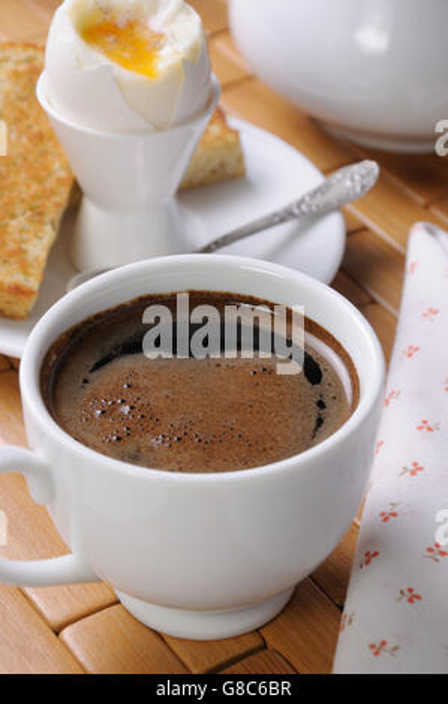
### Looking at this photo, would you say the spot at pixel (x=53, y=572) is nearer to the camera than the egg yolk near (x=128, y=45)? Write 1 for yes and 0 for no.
1

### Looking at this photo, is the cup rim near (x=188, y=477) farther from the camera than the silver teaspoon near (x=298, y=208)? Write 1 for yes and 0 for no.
0

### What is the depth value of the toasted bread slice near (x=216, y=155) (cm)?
53.2 centimeters.

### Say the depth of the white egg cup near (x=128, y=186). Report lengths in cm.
49.3 centimeters.

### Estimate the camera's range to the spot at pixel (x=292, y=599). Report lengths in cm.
41.1 centimeters.

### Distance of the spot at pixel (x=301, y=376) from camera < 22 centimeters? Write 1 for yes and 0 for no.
0

